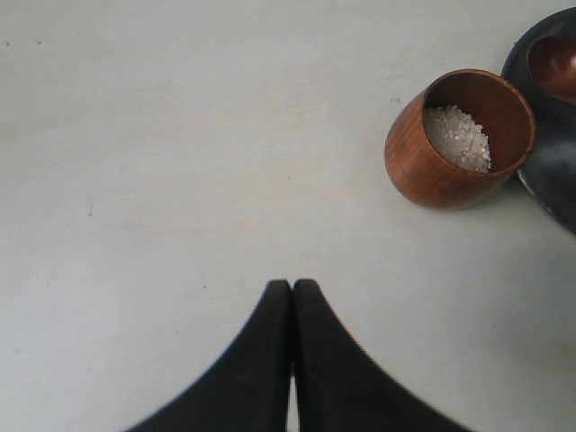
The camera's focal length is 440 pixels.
How far is the cup at <435, 184> in front of your fingers, counting only the gripper's forward direction, in cm? Tell me briefly. About 14.3 cm along the axis.
Relative to the TCP, is the cup at <435, 184> off to the right? Yes.
